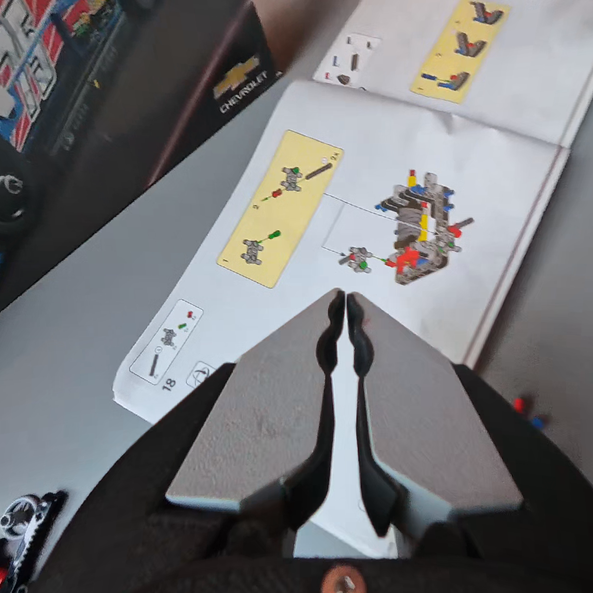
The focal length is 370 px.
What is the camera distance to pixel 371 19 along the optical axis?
1.025 ft

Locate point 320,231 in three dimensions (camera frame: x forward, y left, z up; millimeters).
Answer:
(251, -19, 42)

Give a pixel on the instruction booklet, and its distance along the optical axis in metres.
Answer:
[385, 183], 0.248 metres

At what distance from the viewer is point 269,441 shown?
7.4 cm

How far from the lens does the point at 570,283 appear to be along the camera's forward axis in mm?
199

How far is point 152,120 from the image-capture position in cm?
28.1

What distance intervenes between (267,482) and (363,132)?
247mm

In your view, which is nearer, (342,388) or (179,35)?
(342,388)

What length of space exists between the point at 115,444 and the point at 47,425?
51mm

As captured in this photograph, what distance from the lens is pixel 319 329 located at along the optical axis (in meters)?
0.109

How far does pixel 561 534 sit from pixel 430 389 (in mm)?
36

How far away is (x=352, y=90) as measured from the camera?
275 millimetres

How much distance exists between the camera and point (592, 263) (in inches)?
7.88

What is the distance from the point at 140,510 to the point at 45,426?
0.767ft

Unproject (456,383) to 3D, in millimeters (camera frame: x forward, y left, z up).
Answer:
(84, -39, -21)

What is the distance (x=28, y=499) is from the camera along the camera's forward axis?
0.233 meters
